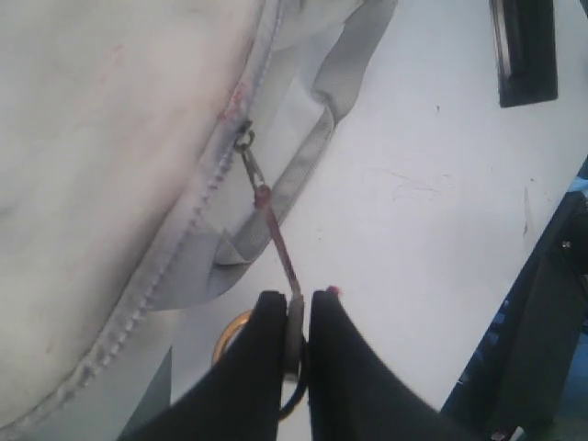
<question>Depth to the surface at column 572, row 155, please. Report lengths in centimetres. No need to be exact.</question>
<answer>56 centimetres</answer>
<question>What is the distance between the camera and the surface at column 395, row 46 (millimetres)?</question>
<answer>417 millimetres</answer>
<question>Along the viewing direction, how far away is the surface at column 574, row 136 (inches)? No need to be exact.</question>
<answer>23 inches</answer>
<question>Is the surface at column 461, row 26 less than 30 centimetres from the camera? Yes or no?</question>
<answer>No</answer>
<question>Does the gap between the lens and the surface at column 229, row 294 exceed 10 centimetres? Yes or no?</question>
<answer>Yes</answer>
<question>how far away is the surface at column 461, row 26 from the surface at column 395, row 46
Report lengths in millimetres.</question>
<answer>107 millimetres</answer>
